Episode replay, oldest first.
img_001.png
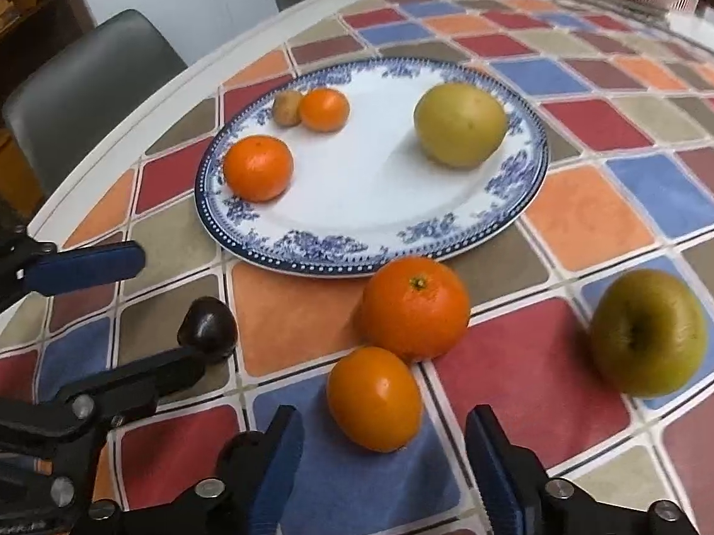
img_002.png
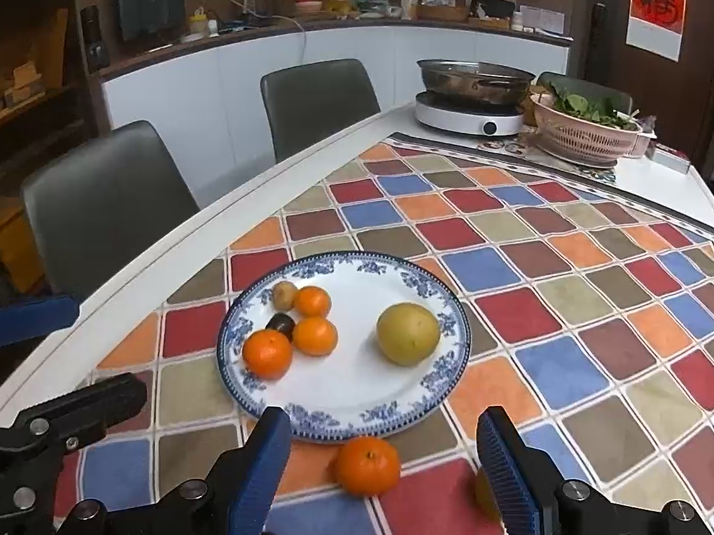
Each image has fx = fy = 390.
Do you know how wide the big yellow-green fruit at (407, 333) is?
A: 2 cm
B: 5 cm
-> B
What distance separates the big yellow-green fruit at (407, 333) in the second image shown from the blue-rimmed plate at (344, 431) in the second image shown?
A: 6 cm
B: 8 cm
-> B
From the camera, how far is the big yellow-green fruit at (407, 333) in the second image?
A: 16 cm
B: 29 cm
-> B
